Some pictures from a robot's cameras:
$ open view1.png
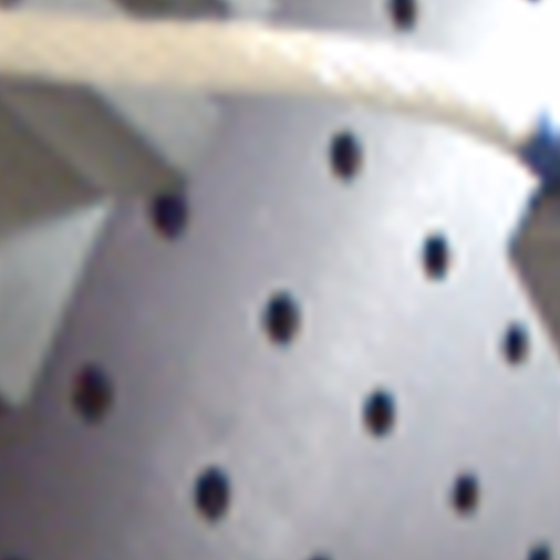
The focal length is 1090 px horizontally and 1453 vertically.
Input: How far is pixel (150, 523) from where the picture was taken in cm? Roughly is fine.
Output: 17
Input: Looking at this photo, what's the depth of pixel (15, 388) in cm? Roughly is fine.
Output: 15
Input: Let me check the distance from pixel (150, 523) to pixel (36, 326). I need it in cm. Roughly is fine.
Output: 3
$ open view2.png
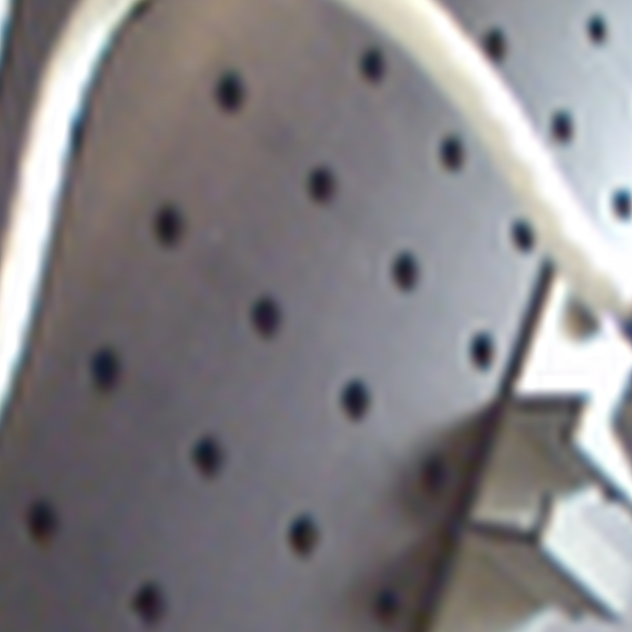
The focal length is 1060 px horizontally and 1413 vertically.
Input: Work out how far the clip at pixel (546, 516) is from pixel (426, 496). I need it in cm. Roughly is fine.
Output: 3
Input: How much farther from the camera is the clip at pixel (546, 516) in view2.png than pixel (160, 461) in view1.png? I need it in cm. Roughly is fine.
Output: 4
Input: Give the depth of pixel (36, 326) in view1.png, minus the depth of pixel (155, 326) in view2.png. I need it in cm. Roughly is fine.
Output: -5
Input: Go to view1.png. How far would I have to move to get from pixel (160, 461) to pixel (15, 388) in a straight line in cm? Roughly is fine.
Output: 3
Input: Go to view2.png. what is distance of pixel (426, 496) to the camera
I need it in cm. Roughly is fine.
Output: 23
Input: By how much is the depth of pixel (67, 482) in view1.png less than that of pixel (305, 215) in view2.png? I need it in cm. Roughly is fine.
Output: 6
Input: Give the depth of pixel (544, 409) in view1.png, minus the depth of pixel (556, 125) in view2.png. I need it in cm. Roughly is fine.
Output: -5
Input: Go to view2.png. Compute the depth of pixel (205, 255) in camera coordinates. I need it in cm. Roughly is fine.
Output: 21
